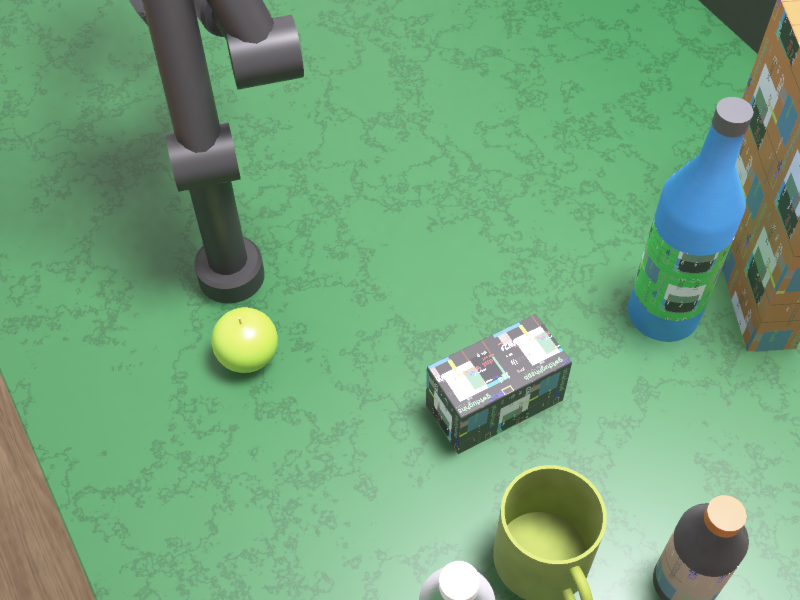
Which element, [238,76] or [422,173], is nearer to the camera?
[238,76]

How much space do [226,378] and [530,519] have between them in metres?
0.337

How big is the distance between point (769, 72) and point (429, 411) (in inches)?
18.03

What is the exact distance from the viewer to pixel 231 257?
110.4 cm

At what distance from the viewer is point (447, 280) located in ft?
3.811

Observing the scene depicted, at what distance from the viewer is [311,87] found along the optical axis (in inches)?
52.32

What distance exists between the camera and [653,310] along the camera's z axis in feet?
3.548

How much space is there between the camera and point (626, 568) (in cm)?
97.8

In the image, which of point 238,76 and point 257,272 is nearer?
point 238,76

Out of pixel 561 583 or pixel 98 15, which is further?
pixel 98 15

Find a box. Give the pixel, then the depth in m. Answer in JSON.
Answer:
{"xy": [497, 383], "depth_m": 1.001}

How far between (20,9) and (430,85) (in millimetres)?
558

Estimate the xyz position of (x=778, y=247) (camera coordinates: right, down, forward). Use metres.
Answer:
(0.355, -0.049, 1.006)

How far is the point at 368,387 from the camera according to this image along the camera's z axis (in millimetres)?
1087

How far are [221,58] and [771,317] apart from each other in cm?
74.1

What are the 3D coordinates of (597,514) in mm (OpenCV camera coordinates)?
(171, 185, 926)

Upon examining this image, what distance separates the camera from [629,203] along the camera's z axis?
1220 millimetres

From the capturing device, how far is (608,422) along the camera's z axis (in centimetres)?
106.3
